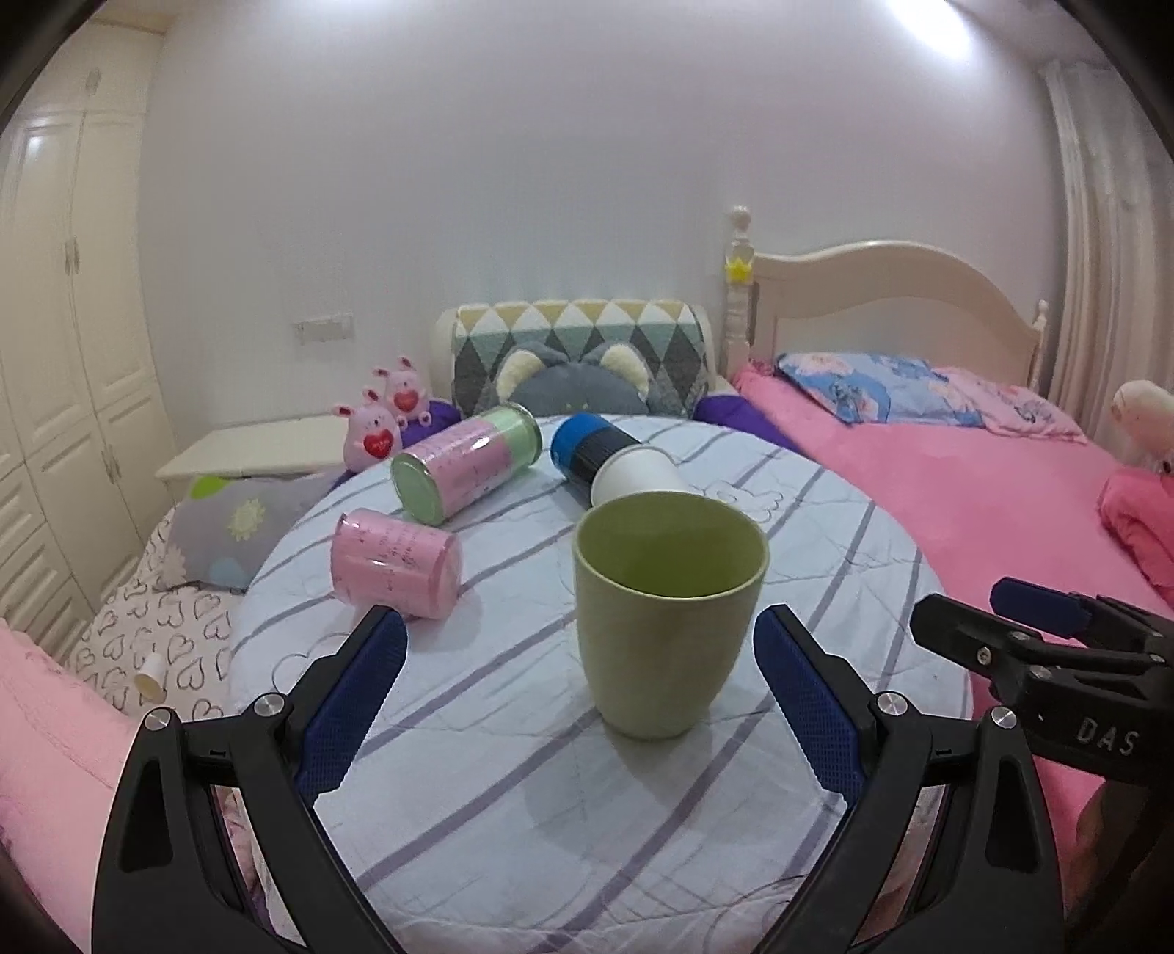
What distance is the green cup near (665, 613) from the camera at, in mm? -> 144 mm
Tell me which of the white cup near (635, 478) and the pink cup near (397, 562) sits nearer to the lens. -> the pink cup
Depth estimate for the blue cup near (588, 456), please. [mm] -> 365 mm
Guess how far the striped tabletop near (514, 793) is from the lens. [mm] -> 165 mm
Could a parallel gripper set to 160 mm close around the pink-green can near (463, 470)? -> yes
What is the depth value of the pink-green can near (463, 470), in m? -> 0.355 m
